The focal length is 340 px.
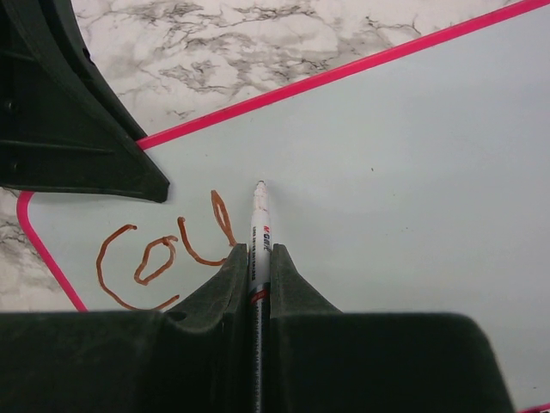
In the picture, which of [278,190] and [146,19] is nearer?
[278,190]

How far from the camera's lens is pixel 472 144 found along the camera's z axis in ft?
0.617

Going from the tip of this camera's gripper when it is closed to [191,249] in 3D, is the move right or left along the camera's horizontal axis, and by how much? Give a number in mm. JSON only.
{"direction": "left", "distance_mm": 46}

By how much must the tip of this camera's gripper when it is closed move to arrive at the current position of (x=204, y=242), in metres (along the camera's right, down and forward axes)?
(-0.037, 0.001, 0.054)

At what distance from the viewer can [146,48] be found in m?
0.424

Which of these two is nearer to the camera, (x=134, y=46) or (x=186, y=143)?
(x=186, y=143)

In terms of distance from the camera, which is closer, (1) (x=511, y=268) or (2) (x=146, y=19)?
(1) (x=511, y=268)

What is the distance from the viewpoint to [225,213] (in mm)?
197

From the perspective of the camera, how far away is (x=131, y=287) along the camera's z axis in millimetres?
212

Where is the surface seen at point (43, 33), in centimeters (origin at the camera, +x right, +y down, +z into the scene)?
(-10.2, -7.6, 14.5)

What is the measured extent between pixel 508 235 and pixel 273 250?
0.166 metres

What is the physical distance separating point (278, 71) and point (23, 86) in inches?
11.47

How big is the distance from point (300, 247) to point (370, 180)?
58 mm

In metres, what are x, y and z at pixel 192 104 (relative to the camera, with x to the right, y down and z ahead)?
(-0.101, -0.123, 0.399)

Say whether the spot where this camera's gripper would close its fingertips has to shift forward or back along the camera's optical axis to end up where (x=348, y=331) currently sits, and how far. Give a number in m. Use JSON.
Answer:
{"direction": "back", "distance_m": 0.115}

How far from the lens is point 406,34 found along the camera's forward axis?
0.384 meters

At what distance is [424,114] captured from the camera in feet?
0.596

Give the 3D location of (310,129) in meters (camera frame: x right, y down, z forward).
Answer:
(0.018, -0.043, 0.183)

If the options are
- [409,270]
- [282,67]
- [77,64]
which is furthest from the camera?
[282,67]

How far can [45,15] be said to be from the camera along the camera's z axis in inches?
5.87

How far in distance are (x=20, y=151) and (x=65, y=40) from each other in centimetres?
5.7

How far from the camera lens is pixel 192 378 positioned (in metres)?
0.032

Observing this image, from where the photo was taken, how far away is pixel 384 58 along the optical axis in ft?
0.562

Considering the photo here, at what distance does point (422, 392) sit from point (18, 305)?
46.2 centimetres

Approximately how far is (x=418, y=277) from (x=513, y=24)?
0.149 m

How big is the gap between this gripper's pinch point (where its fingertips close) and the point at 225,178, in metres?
0.059

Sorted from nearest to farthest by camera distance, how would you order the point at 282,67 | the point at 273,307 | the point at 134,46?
1. the point at 273,307
2. the point at 282,67
3. the point at 134,46
